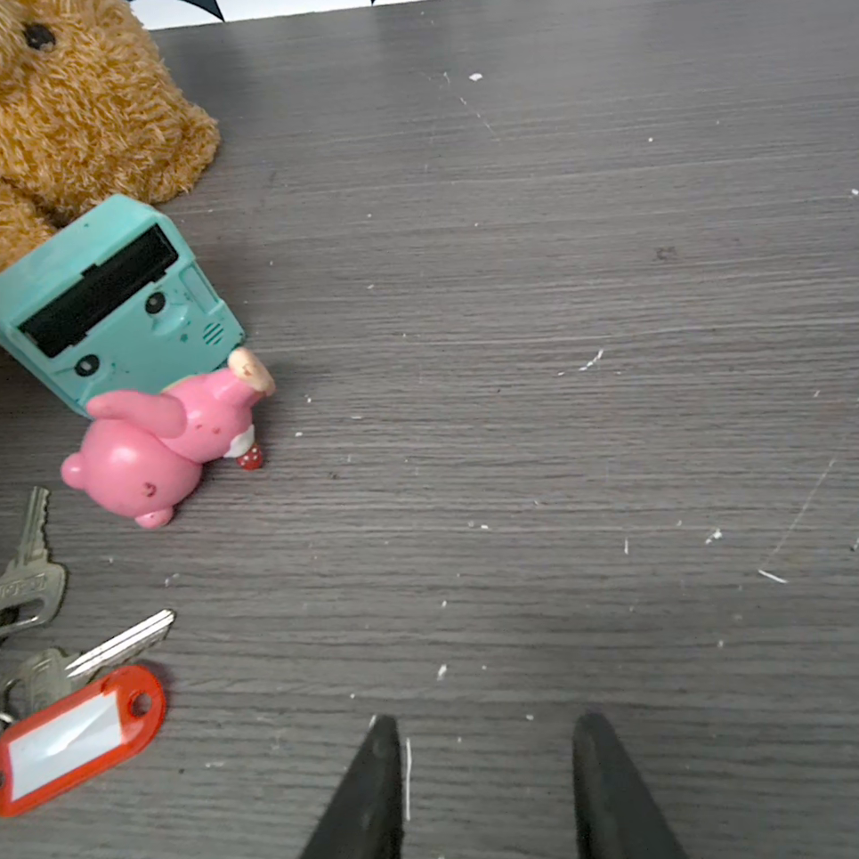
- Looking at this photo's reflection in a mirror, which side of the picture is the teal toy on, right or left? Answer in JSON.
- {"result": "right"}
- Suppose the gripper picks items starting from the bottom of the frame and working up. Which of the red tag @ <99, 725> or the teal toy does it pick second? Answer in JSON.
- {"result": "the teal toy"}
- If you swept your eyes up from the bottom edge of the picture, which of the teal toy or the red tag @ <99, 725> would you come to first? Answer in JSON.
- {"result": "the red tag"}
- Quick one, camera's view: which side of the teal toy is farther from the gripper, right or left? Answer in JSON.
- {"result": "left"}
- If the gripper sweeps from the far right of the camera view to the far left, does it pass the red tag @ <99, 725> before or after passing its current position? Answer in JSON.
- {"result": "after"}
